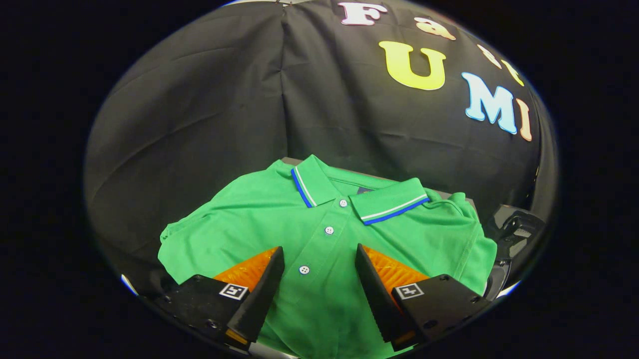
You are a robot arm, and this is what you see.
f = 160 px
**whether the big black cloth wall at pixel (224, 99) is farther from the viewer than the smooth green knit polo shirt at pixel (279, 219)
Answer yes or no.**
Yes.

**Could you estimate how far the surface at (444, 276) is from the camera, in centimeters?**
6.3cm.

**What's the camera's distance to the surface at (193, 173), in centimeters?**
44.9cm.

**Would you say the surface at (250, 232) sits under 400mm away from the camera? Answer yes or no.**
Yes.

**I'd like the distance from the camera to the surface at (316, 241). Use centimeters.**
15.1cm.

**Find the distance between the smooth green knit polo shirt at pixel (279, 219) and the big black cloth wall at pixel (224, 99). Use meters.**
0.564m.

